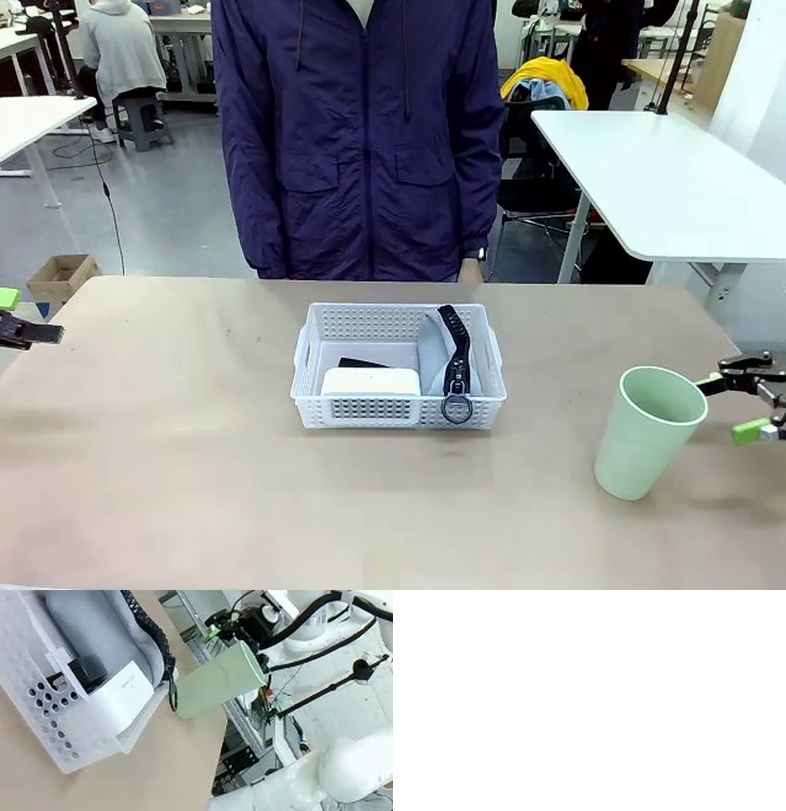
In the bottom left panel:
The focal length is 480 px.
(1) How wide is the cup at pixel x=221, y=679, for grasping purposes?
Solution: Roughly 3.1 inches
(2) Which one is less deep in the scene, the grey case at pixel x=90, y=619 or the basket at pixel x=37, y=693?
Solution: The basket
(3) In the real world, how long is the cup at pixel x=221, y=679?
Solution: Roughly 6.6 inches
